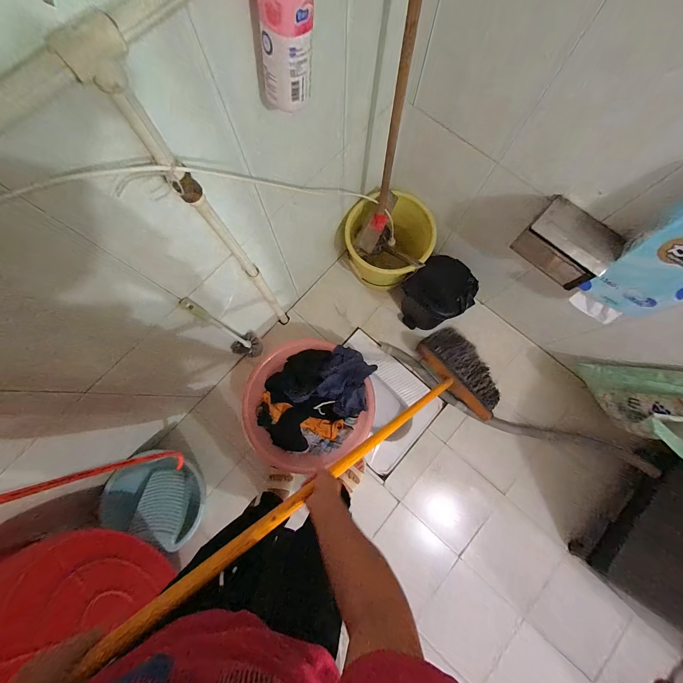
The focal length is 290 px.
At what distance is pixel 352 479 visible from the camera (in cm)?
119.0

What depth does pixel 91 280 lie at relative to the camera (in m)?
0.527

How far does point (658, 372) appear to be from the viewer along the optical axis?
0.971m

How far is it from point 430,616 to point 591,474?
0.892 metres

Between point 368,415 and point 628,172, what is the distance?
986mm

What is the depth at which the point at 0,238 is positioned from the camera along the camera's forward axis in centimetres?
39.0

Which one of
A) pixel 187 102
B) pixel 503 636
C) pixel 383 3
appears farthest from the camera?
pixel 503 636

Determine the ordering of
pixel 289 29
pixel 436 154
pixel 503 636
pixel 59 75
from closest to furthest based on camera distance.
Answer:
pixel 59 75 < pixel 289 29 < pixel 436 154 < pixel 503 636

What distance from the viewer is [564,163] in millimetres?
720

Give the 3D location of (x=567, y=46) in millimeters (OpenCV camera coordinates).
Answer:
(439, -571, 562)

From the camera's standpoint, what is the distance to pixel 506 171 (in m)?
0.814

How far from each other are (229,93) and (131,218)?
0.858 ft

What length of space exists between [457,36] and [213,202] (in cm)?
68.6

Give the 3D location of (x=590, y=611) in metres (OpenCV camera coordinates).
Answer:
(0.977, 1.062, 1.139)

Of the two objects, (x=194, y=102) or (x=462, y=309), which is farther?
(x=462, y=309)

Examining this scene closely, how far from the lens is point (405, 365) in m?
1.323

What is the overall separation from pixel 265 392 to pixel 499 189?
1106 mm

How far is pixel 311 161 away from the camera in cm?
76.0

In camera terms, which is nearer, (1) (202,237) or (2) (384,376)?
(1) (202,237)

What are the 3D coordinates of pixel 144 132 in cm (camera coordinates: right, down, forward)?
(-26.7, -28.3, 39.3)

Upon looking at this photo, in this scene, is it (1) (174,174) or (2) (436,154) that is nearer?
(1) (174,174)

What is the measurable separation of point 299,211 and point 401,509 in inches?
47.92

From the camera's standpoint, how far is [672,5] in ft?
1.517
